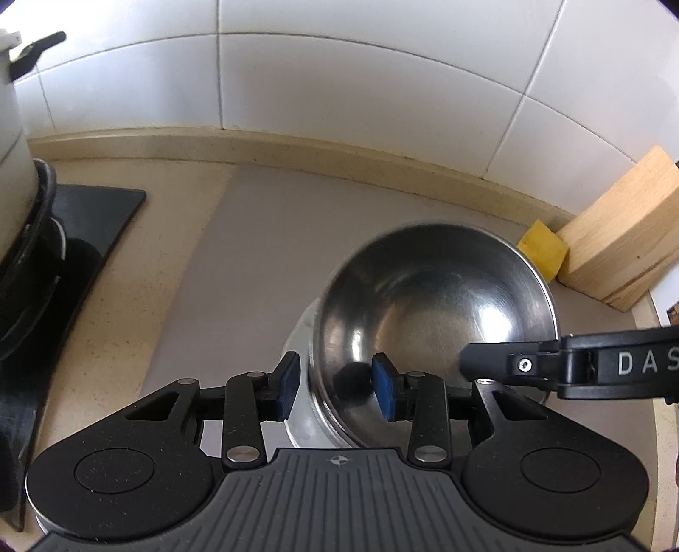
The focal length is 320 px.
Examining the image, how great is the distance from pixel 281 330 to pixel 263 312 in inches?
0.70

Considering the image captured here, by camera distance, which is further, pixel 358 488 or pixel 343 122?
pixel 343 122

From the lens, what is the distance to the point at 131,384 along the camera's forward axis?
0.160m

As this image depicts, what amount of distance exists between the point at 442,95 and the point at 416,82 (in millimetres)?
27

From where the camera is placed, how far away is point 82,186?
0.239 m

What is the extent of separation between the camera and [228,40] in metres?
0.197

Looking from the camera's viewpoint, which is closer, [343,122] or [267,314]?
[267,314]

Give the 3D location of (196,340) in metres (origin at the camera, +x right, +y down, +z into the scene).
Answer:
(-0.092, 0.035, 0.185)

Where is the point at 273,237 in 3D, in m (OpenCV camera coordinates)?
(-0.052, -0.038, 0.240)

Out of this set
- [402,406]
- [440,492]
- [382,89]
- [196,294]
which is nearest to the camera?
[440,492]

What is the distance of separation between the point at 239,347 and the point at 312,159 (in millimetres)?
193

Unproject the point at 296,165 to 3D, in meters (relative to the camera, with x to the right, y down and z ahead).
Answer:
(-0.043, -0.119, 0.293)

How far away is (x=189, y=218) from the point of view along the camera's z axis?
239 mm

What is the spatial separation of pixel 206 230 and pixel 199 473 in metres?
0.216

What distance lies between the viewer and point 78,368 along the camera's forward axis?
155 mm

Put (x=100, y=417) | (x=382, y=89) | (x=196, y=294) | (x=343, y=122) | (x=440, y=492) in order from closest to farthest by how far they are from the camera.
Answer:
1. (x=440, y=492)
2. (x=100, y=417)
3. (x=196, y=294)
4. (x=382, y=89)
5. (x=343, y=122)

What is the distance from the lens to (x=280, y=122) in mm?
269

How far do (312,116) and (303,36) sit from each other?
0.267 ft

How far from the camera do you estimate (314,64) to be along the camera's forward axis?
0.722ft

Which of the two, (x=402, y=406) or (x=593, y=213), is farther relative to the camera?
(x=593, y=213)

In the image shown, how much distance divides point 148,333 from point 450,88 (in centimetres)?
31.1

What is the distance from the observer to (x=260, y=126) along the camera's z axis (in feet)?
0.891

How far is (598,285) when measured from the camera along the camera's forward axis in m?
0.271
